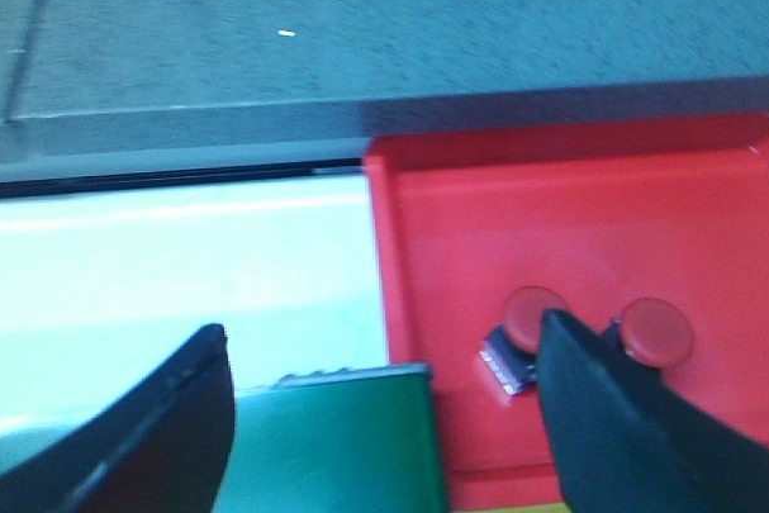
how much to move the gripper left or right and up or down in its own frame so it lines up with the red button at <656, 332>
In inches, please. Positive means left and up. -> -5.5, -4.4
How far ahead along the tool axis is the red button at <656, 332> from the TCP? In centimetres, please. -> 18.5
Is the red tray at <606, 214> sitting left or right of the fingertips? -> right
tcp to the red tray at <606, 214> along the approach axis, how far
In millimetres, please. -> 324
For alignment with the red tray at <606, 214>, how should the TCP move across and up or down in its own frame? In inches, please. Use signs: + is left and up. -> -6.3, -4.0
